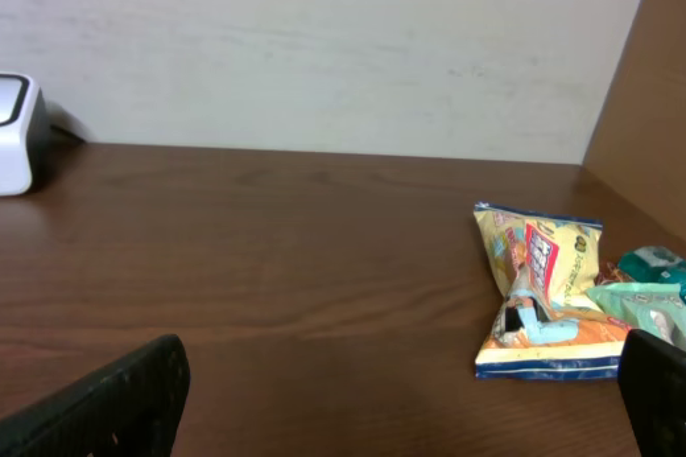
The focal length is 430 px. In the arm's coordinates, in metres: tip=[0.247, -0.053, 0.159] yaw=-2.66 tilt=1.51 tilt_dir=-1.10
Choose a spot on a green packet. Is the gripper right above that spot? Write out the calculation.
Green packet: at (644, 304)
Where the gripper would land: below the image
Gap right in the image ≈ 0.219 m
Gap up in the image ≈ 0.207 m
Image right, in the arm's axes = (cos(yaw), sin(yaw)) = (cos(-2.66), sin(-2.66)) = (-0.886, -0.463)
Image up, in the arm's axes = (-sin(yaw), cos(yaw)) = (0.463, -0.886)
Move = gap right * image right + gap up * image up = 0.219 * (-0.886, -0.463) + 0.207 * (0.463, -0.886) = (-0.098, -0.285) m
New position = tip + move = (0.247, -0.053) + (-0.098, -0.285) = (0.149, -0.338) m
Distance to move = sqrt((-0.098)^2 + (-0.285)^2) = 0.301 m
Lined up (within 0.02 m)? 0.301 >= 0.02, so no
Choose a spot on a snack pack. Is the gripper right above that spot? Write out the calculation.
Snack pack: at (553, 340)
Where the gripper would land: below the image
Gap right in the image ≈ 0.126 m
Gap up in the image ≈ 0.157 m
Image right, in the arm's axes = (cos(yaw), sin(yaw)) = (cos(-2.66), sin(-2.66)) = (-0.886, -0.463)
Image up, in the arm's axes = (-sin(yaw), cos(yaw)) = (0.463, -0.886)
Move = gap right * image right + gap up * image up = 0.126 * (-0.886, -0.463) + 0.157 * (0.463, -0.886) = (-0.039, -0.197) m
New position = tip + move = (0.247, -0.053) + (-0.039, -0.197) = (0.208, -0.250) m
Distance to move = sqrt((-0.039)^2 + (-0.197)^2) = 0.201 m
Lined up (within 0.02 m)? 0.201 >= 0.02, so no
